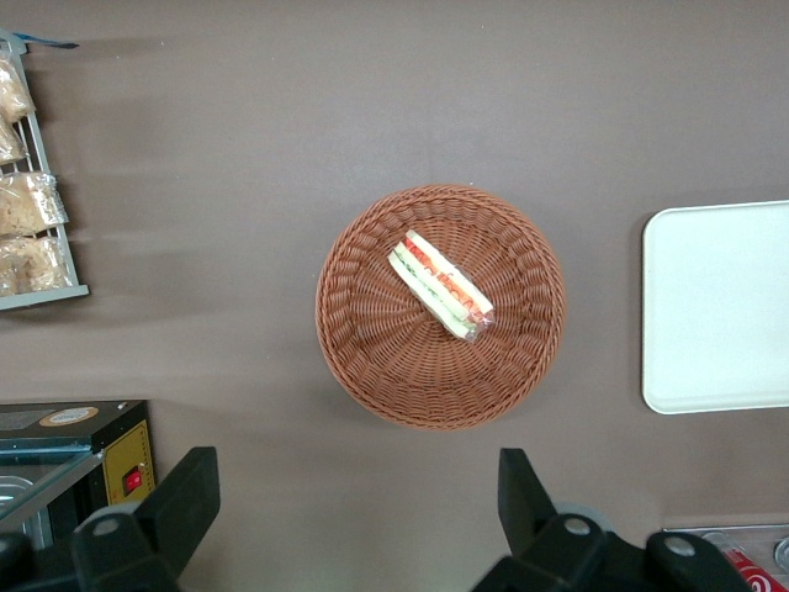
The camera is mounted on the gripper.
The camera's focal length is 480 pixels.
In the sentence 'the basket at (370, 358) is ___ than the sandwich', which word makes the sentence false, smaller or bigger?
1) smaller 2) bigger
1) smaller
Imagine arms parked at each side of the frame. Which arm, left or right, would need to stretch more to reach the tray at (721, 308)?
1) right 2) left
2) left
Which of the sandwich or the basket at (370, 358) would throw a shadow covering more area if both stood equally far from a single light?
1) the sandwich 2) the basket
2) the basket
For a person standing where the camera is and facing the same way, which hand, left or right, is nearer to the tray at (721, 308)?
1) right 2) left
1) right
